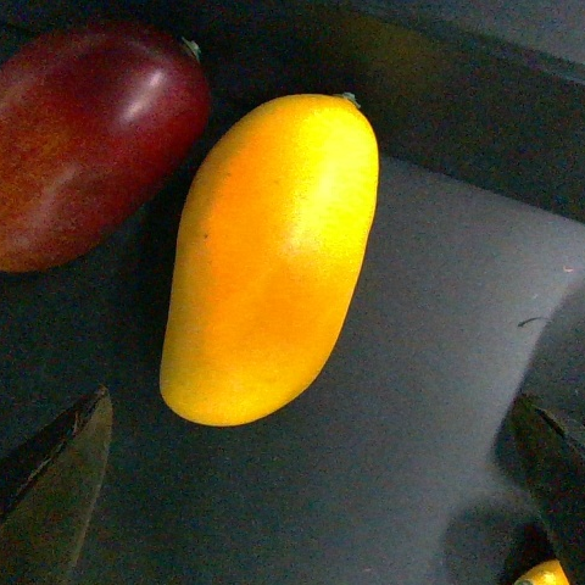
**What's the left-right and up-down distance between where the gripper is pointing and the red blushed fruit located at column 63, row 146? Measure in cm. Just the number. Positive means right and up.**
-7.3, 3.5

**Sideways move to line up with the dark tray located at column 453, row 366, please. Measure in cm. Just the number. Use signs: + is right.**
6.3

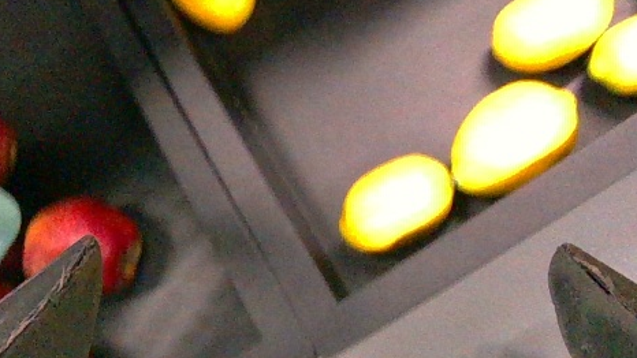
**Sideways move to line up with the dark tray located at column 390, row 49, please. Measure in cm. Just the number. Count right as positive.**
7.8

